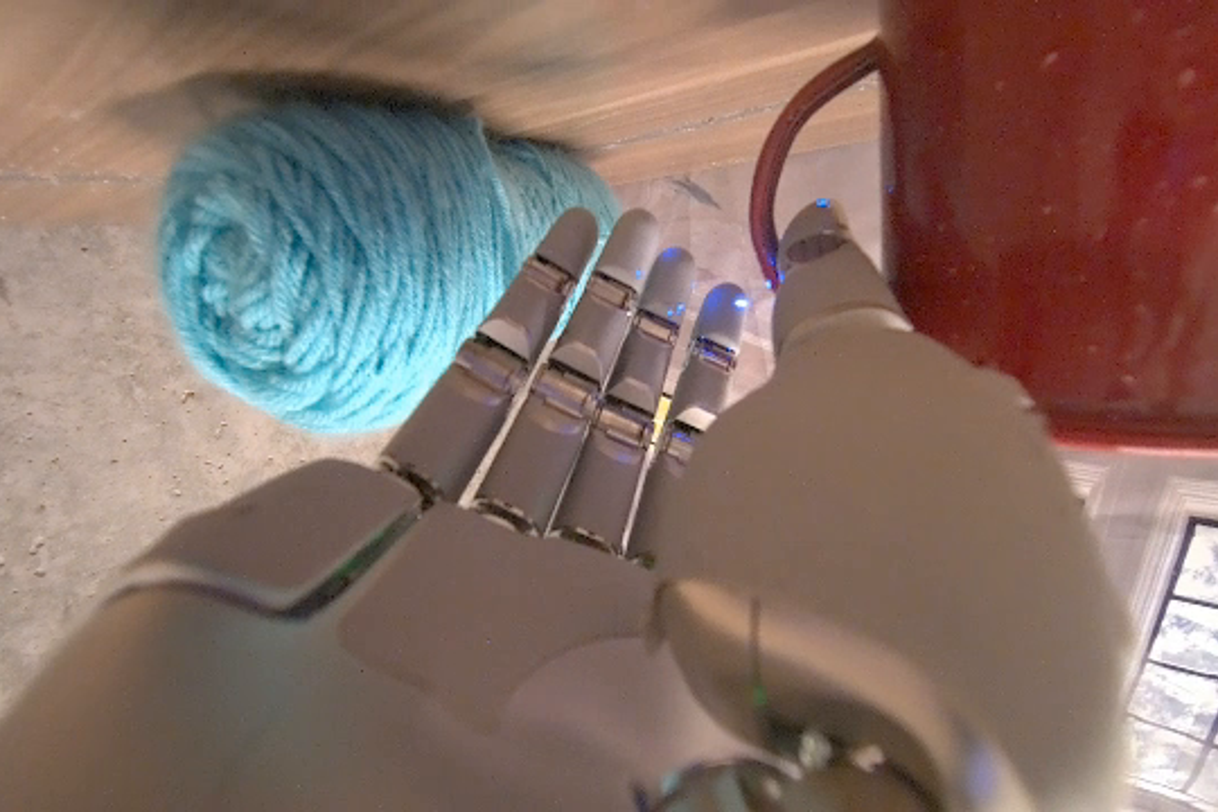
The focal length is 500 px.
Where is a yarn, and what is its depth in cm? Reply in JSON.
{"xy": [319, 258], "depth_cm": 13.5}
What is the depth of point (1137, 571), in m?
0.431
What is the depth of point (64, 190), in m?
0.240
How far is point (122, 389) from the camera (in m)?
0.398
